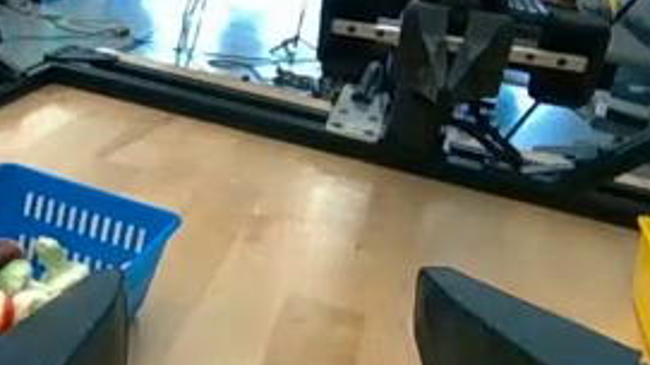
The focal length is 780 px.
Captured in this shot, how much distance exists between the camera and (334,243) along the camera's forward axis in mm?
564

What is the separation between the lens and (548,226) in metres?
0.694

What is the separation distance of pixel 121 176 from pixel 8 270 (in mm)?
211

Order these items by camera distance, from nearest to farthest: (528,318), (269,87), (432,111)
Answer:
(528,318)
(432,111)
(269,87)

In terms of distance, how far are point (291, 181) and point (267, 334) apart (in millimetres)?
239

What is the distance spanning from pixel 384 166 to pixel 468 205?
0.280ft

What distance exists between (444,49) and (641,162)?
29.6 centimetres

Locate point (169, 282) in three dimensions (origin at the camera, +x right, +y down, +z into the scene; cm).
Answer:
(-9.4, 5.9, 45.7)

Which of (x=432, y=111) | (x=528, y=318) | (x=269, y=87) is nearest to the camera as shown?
(x=528, y=318)

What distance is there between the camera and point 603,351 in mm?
84

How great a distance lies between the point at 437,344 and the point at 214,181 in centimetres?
52.5

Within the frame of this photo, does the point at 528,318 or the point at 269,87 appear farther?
the point at 269,87

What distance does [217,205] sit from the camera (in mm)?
578

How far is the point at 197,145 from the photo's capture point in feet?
2.243

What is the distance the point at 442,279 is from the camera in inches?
4.09

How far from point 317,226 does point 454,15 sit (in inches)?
6.95

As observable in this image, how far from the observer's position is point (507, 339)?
0.280ft

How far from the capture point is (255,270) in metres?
0.500

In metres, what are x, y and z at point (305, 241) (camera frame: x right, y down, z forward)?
(-0.015, 0.042, 0.557)

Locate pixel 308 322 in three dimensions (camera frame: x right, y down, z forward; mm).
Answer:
(-11, 81, 457)

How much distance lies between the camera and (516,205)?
0.728m
